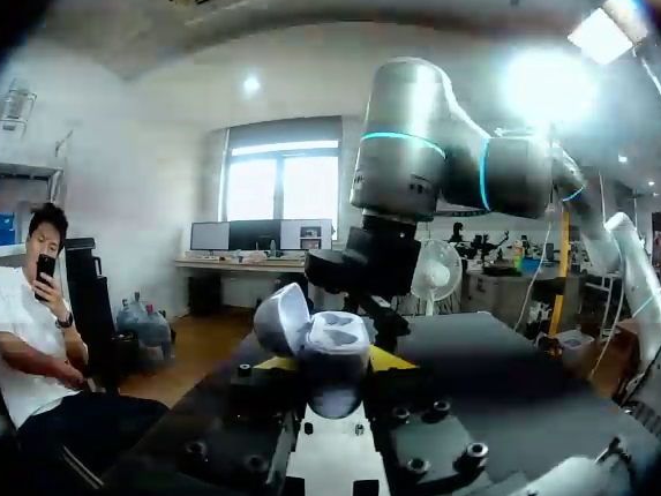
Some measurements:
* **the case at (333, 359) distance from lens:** 0.1 metres.
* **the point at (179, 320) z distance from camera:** 2.4 metres.
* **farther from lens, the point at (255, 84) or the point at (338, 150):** The point at (338, 150).
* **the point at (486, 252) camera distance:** 1.7 metres.
